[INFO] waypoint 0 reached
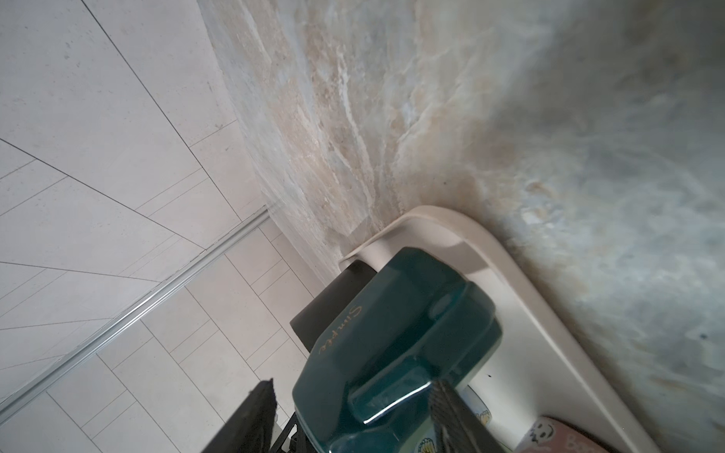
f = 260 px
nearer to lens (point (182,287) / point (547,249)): point (547,249)
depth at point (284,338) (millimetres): 745
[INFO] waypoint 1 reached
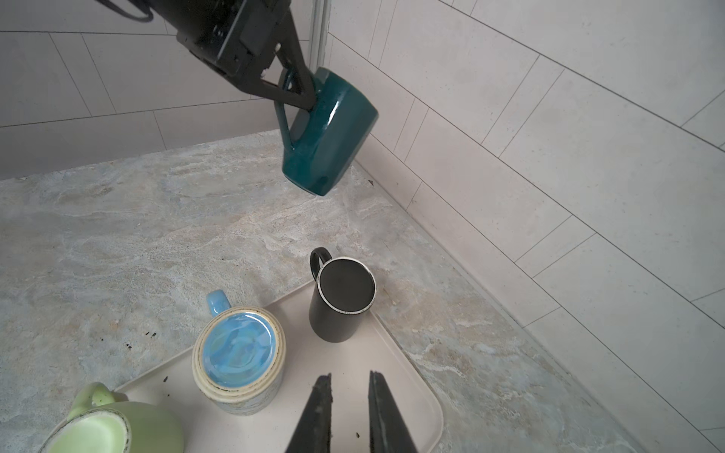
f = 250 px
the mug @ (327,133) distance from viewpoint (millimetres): 262
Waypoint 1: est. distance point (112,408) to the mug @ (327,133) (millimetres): 292
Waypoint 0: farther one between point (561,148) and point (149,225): point (149,225)
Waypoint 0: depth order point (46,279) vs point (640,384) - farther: point (46,279)
